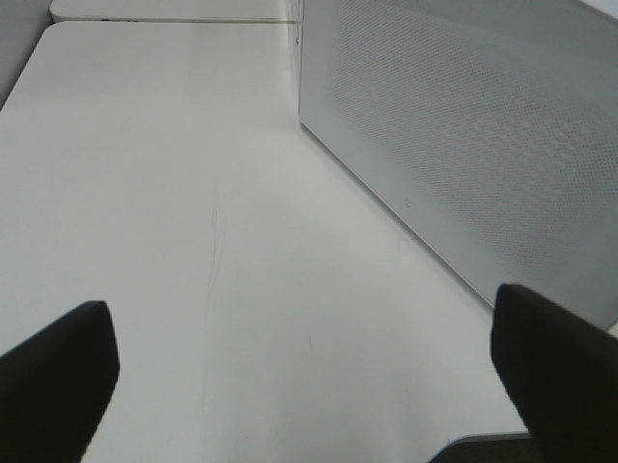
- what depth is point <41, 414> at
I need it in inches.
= 3.5
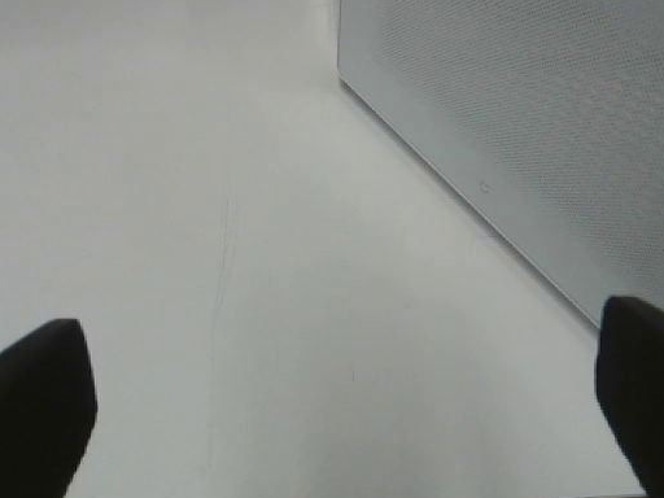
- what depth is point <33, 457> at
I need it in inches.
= 4.1
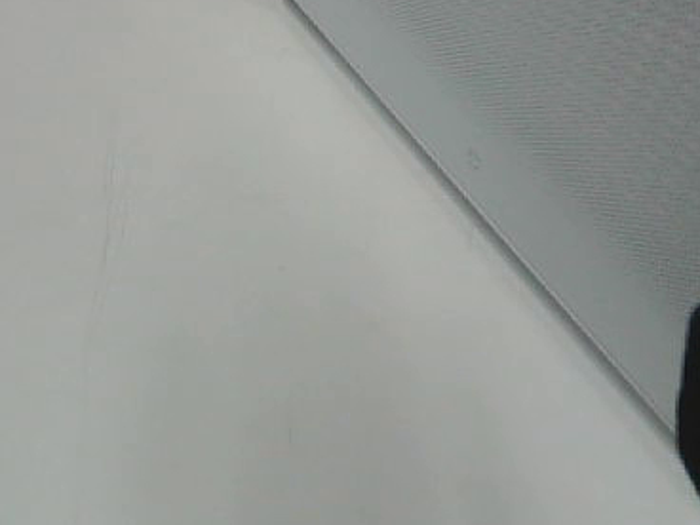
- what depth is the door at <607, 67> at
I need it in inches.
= 13.0
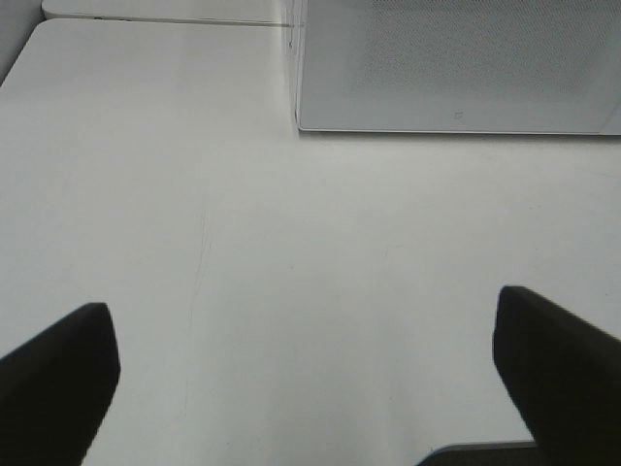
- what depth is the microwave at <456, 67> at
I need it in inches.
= 19.1
